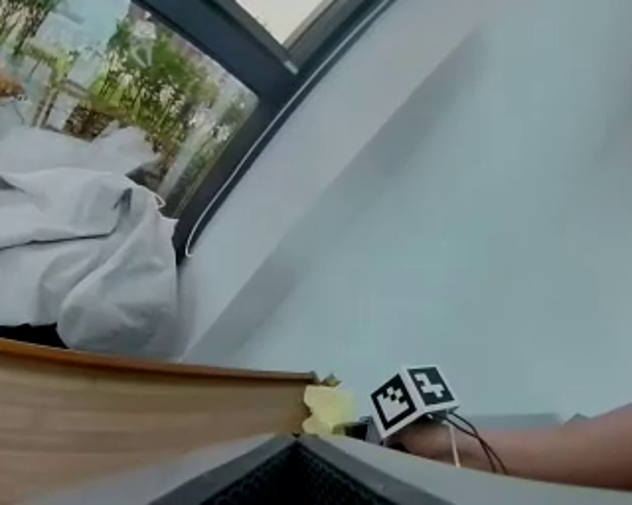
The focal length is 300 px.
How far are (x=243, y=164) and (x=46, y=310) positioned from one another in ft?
1.540

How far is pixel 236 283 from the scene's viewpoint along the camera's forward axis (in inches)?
21.56

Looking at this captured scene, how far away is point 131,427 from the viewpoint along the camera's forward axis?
0.752ft

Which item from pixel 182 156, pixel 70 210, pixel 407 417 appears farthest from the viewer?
pixel 182 156

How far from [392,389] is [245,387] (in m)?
0.203

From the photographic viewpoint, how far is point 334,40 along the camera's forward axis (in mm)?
569

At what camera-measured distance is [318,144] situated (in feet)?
1.794

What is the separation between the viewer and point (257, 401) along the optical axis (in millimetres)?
385

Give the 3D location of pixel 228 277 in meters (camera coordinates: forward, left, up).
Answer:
(0.564, 0.171, -0.046)

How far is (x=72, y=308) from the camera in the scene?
1.155 feet

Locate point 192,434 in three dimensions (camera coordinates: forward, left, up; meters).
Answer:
(0.272, 0.134, -0.199)

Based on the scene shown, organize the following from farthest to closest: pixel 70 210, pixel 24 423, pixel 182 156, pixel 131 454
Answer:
pixel 182 156 > pixel 70 210 > pixel 131 454 > pixel 24 423

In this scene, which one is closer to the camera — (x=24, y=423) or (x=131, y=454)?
(x=24, y=423)

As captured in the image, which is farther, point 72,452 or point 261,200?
point 261,200

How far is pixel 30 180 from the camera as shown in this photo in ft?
1.368

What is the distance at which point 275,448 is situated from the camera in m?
0.086

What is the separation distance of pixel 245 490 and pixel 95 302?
42.9 cm

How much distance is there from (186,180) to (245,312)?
439 mm

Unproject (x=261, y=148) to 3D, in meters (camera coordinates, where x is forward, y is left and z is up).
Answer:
(0.629, 0.114, 0.226)

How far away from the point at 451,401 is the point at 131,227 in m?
0.549

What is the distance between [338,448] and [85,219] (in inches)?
22.96

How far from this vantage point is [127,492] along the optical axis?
52mm

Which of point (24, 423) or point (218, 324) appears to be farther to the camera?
point (218, 324)
